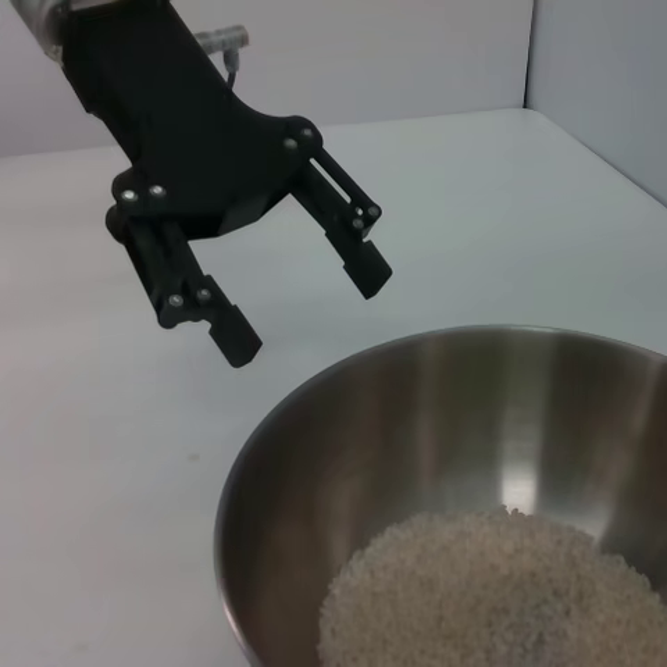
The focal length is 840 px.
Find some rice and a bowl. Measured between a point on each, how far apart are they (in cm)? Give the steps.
Rice: at (500, 591), depth: about 35.6 cm
Bowl: at (556, 403), depth: about 39.9 cm
Difference across the image: about 8.1 cm
Depth difference = 39.9 - 35.6 = 4.3 cm
Total distance = sqrt(difference across the image^2 + depth difference^2) = sqrt(8.1^2 + 4.3^2) = 9.2 cm
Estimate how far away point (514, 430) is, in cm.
40.4
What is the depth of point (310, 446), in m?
0.358
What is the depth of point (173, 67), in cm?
33.0
